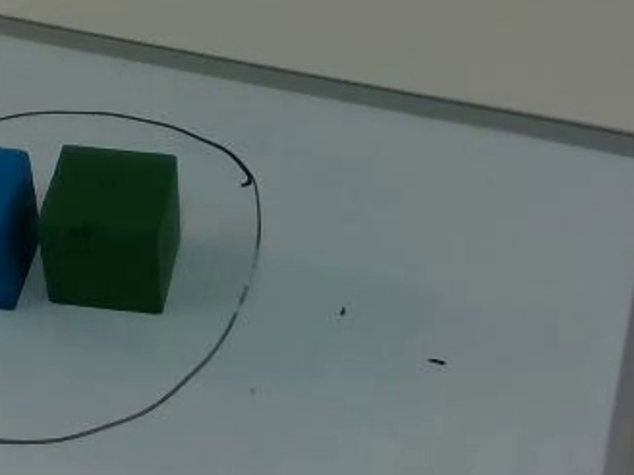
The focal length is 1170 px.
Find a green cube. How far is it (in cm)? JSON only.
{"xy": [111, 232], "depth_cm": 47.0}
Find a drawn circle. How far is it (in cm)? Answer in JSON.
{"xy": [209, 145], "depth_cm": 58.1}
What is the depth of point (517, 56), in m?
0.62
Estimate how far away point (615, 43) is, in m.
0.63
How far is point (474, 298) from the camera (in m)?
0.51
